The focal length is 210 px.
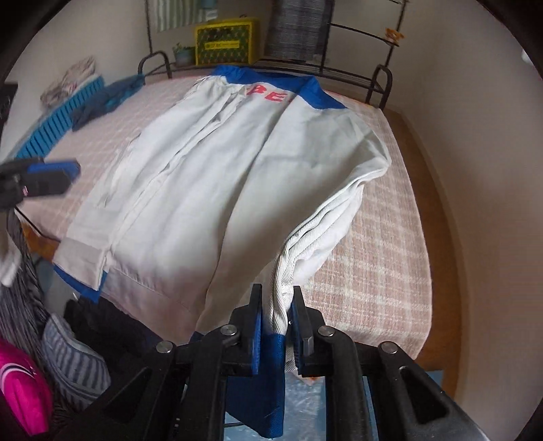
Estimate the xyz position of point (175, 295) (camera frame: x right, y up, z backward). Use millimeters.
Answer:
(-105, -64, -201)

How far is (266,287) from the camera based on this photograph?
0.381ft

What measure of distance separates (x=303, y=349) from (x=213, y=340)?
34 mm

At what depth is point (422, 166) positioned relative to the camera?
2.951ft

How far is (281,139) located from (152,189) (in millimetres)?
217

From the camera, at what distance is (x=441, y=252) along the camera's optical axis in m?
0.649

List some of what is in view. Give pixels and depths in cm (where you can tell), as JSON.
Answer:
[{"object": "black metal rack", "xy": [324, 55]}, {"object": "pink plaid bed", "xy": [384, 244], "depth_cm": 27.0}, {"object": "white jacket", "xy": [204, 176], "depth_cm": 27.7}]

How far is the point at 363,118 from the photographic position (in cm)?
46.6

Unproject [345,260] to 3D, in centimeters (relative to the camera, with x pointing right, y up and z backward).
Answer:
(8.9, -3.0, -24.9)

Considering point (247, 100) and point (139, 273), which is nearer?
point (139, 273)

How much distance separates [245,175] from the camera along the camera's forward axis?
0.284m

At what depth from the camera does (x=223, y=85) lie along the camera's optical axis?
0.379 meters

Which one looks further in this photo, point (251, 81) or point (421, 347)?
point (251, 81)

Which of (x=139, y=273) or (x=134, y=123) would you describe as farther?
(x=134, y=123)

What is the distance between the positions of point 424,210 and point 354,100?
1.838ft

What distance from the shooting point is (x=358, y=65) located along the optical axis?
963 millimetres

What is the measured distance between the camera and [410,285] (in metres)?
0.250

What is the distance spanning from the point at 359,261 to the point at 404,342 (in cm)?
13.6
